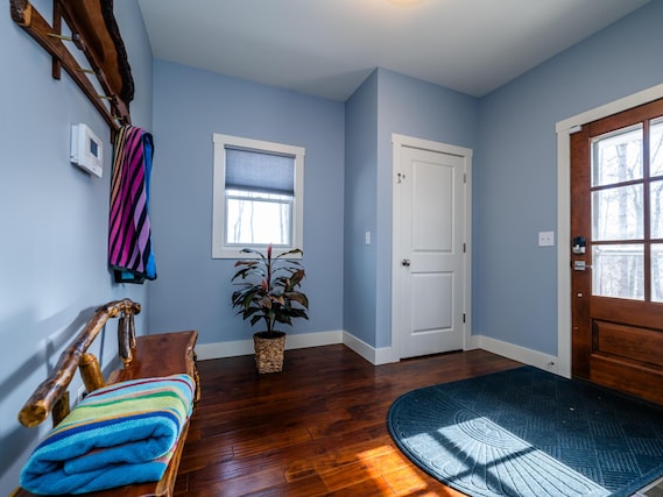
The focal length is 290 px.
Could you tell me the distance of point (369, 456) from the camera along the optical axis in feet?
4.70

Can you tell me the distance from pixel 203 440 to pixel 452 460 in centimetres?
127

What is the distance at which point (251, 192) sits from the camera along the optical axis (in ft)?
9.84

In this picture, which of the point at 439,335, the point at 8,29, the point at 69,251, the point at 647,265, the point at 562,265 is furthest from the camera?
the point at 439,335

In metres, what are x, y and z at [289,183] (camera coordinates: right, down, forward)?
(-0.44, -0.69, 3.12)

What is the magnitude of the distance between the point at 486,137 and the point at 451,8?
4.71ft

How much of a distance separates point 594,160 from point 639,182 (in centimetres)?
35

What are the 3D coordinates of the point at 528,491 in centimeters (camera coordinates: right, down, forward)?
(82, 102, 121)

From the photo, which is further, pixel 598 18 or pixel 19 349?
pixel 598 18

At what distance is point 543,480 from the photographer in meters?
1.26

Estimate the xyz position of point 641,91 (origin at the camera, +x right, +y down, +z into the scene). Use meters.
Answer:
(2.11, -1.07, 1.96)

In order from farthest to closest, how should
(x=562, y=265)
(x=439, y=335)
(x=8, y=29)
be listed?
(x=439, y=335) > (x=562, y=265) > (x=8, y=29)

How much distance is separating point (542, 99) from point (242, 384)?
348 centimetres

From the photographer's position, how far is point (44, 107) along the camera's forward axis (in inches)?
35.6

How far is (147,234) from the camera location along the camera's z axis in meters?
1.46

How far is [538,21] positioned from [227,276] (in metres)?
3.26

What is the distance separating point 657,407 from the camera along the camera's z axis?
181 cm

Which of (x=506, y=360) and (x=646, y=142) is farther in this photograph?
(x=506, y=360)

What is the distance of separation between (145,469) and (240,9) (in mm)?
2616

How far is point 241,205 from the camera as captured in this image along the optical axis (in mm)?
2975

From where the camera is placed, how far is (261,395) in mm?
2062

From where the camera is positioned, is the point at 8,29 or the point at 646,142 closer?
the point at 8,29

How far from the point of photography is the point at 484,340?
3088 millimetres
